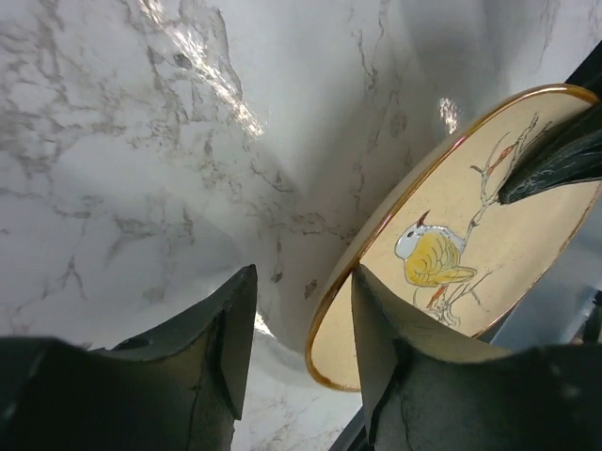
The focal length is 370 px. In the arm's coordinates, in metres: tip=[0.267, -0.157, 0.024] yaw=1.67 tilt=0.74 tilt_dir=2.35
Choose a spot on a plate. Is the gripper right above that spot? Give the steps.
Plate: pixel (461, 254)
Going straight down, the gripper lands at: (276, 252)
Offset right in the picture ≈ 0.110 m
Offset up in the picture ≈ -0.027 m
Picture right, in the arm's axes = (cos(yaw), sin(yaw)) = (cos(1.67), sin(1.67)) = (-0.099, 0.995)
Picture up, in the arm's axes = (-sin(yaw), cos(yaw)) = (-0.995, -0.099)
Move = offset right × picture right + offset up × picture up = 0.110 × (-0.099, 0.995) + (-0.027) × (-0.995, -0.099) = (0.016, 0.112) m
New position = tip + move = (0.267, -0.157) + (0.016, 0.112) = (0.283, -0.045) m
Distance to move = √(0.016² + 0.112²) = 0.113 m
Lined up (within 0.02 m)? 0.113 ≥ 0.02, so no
